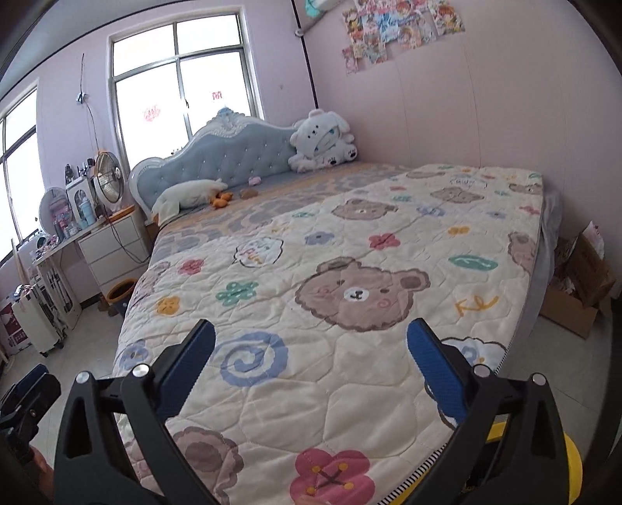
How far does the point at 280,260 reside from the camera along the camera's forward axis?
58.5cm

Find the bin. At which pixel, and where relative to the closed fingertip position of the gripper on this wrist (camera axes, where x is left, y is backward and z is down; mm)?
(121,297), offset (1280, -1066, 266)

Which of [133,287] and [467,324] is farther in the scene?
[133,287]

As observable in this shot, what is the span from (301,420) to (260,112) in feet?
8.521

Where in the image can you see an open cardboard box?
(579, 295)

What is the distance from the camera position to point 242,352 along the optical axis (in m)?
0.325

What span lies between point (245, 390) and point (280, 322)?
0.138m

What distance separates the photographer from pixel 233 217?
3.822ft

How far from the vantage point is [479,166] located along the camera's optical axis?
1205 millimetres

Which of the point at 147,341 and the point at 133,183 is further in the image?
the point at 133,183

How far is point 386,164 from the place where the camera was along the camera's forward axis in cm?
181.6

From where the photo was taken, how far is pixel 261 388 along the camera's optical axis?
0.852 feet

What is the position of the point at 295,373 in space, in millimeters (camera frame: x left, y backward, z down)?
(22, -277, 155)

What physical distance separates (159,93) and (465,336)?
277.4cm

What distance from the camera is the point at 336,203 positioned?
37.66 inches

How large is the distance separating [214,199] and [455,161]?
1.762m

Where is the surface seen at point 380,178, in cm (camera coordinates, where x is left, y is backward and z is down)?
(-42.6, -141.3, -46.5)

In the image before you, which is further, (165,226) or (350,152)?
(350,152)

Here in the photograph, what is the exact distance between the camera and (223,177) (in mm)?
1986
